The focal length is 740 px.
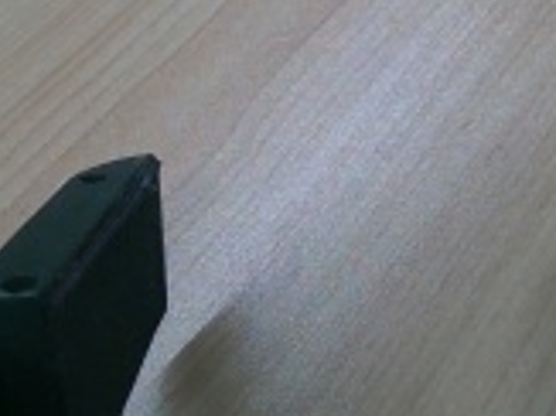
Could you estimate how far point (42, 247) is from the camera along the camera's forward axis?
77 millimetres

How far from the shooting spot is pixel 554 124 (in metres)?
0.125

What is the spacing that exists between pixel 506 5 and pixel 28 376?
0.362 ft

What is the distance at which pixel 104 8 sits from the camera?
152 mm

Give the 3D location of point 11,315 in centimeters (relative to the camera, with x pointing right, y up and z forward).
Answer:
(-2.4, -1.0, 6.9)

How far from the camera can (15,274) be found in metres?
0.072

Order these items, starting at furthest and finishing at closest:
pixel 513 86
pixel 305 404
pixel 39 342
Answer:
pixel 513 86, pixel 305 404, pixel 39 342

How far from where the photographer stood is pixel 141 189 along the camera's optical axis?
9.2 centimetres

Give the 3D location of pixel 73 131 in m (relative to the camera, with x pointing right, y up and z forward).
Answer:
(-0.037, 0.014, 0.138)

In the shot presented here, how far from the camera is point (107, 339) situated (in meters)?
0.081

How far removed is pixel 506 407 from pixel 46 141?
0.298ft

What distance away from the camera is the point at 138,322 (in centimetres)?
9.0

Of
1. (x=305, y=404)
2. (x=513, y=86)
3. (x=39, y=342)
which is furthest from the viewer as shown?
(x=513, y=86)

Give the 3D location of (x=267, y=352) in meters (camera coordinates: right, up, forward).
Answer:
(-0.001, -0.022, 0.113)

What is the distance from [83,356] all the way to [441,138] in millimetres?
75

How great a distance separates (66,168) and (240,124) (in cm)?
3.2

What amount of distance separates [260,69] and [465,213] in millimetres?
47

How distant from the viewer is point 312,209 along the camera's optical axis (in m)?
0.124

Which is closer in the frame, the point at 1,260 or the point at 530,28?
the point at 1,260

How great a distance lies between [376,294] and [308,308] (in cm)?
1.1

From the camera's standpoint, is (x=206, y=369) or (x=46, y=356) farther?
(x=206, y=369)

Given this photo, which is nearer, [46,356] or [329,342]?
[46,356]

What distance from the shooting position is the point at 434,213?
0.120m
